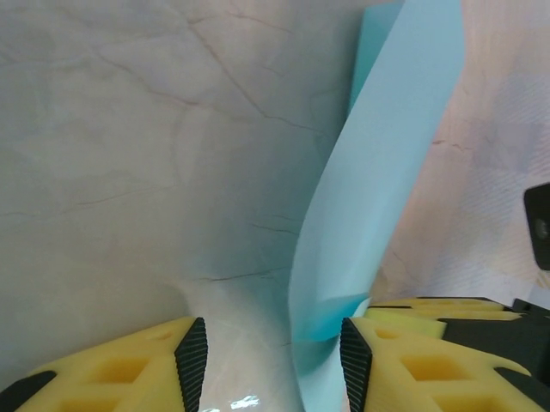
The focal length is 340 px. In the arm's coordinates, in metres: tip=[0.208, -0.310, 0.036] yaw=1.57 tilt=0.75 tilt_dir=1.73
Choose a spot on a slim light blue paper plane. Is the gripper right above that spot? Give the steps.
Slim light blue paper plane: at (411, 43)
Going straight down, the gripper lands at: (231, 304)
Error right in the image: about 0.066 m
Error up in the image: about 0.078 m
Image right, in the arm's axes = (cos(yaw), sin(yaw)) = (cos(1.57), sin(1.57)) = (0.001, 1.000)
Image up, in the arm's axes = (-sin(yaw), cos(yaw)) = (-1.000, 0.001)
Move = error right * image right + error up * image up = 0.066 * (0.001, 1.000) + 0.078 * (-1.000, 0.001) = (-0.078, 0.066) m
New position = tip + move = (0.208, -0.310) + (-0.078, 0.066) = (0.130, -0.244) m
Length of the move = sqrt((-0.078)^2 + 0.066^2) = 0.102 m
Lined up (within 0.02 m)? 0.102 >= 0.02, so no
